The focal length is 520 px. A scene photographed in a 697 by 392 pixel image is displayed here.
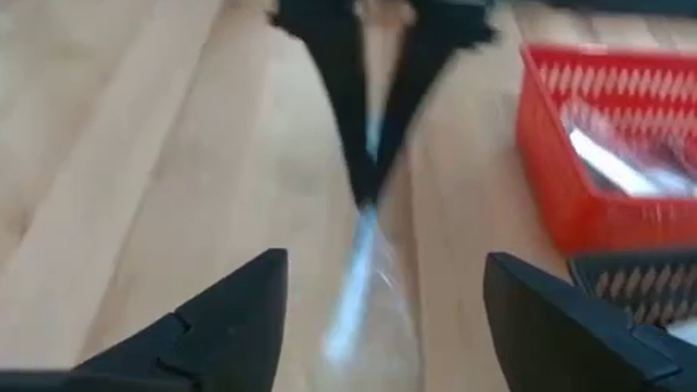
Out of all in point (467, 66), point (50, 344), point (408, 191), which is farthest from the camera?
point (467, 66)

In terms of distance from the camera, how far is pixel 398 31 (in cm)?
38.1

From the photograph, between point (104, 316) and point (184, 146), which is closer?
point (104, 316)

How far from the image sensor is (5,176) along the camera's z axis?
25.8cm

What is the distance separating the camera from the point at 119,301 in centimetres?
22.1

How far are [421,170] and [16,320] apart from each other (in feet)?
0.666

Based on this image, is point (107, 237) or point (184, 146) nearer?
point (107, 237)

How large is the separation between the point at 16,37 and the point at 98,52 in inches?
2.20

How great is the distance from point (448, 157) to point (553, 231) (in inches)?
2.81

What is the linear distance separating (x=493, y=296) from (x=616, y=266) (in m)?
0.121

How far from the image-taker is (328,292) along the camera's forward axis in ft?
0.772

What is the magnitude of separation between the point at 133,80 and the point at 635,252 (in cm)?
28.4

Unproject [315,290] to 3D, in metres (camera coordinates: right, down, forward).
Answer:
(-0.015, 0.042, 0.235)

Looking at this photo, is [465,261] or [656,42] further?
[656,42]

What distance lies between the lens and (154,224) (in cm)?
24.9

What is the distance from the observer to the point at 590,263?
0.194 m

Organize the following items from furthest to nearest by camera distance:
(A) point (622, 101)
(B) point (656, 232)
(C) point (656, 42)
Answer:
(C) point (656, 42)
(A) point (622, 101)
(B) point (656, 232)

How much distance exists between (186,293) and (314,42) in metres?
0.125

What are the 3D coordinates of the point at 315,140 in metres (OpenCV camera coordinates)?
(-0.019, -0.032, 0.298)

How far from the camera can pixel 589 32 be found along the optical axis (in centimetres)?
41.1

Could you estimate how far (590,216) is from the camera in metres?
0.231

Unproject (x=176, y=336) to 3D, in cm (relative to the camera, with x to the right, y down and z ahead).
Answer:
(-2.2, 1.8, 6.8)

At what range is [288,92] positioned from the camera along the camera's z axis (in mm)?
324
